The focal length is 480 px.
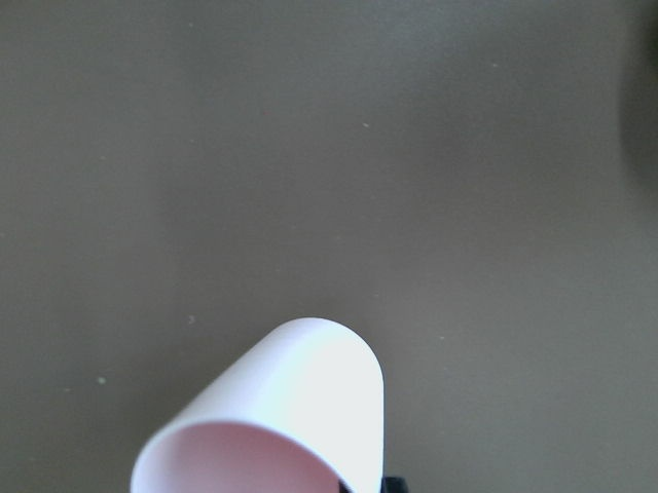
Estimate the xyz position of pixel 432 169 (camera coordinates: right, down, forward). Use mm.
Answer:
(44, -33, 206)

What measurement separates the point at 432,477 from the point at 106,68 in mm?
238

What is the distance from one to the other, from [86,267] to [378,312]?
13.7 centimetres

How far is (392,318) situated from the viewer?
214 millimetres

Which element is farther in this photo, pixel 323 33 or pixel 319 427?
pixel 323 33

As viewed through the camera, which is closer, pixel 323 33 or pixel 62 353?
pixel 323 33

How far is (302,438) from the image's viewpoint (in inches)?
5.10

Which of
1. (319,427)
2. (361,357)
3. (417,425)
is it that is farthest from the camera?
(417,425)

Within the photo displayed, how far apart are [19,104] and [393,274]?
7.38 inches

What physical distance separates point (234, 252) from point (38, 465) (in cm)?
14.8

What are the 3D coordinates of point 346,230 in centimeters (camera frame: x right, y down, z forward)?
(0.7, -0.6, 21.2)

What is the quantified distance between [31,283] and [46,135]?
0.07 metres

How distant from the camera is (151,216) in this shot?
21.7 cm

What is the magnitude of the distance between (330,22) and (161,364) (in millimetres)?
173

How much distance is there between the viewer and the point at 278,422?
0.13m

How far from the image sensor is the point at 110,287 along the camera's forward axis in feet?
0.73

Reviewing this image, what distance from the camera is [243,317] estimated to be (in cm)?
21.9

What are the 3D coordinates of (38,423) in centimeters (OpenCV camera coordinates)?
(-14.3, 8.8, 23.2)

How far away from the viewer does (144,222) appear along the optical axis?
218 mm

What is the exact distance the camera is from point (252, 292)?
0.714 feet

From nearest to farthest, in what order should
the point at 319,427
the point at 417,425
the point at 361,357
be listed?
1. the point at 319,427
2. the point at 361,357
3. the point at 417,425

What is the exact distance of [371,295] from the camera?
214 mm

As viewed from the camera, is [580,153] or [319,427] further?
[580,153]
